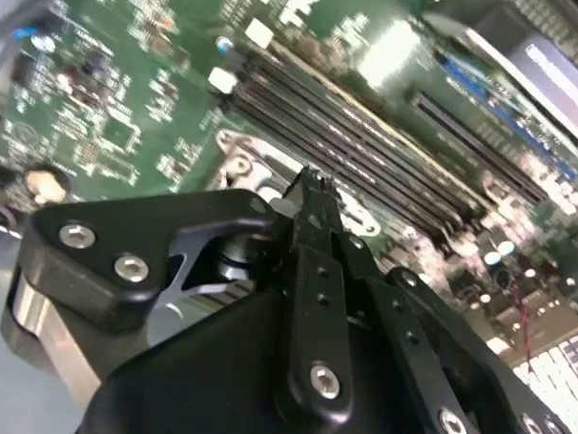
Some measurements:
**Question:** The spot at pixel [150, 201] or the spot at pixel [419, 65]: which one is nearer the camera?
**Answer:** spot at pixel [150, 201]

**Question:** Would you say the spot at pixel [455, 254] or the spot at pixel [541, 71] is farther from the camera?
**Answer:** spot at pixel [455, 254]

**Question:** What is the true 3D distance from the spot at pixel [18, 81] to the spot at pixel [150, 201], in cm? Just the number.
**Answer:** 13.6

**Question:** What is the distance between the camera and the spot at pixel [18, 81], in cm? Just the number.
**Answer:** 17.1

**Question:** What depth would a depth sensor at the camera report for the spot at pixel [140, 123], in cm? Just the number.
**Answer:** 18.2

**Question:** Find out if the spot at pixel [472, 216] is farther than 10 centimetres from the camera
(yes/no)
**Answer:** yes

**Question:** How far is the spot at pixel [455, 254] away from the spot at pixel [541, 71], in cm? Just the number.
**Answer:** 11.8

